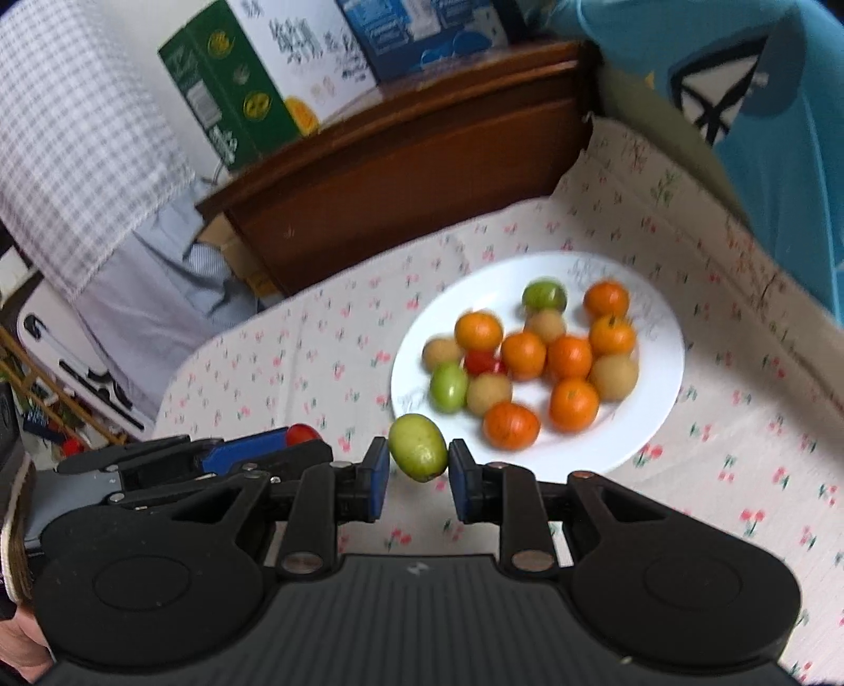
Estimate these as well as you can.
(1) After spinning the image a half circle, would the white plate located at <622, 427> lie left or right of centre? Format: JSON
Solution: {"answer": "left"}
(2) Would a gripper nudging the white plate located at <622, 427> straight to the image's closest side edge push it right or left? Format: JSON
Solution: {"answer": "right"}
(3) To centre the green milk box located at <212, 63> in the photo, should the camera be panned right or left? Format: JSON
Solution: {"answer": "left"}
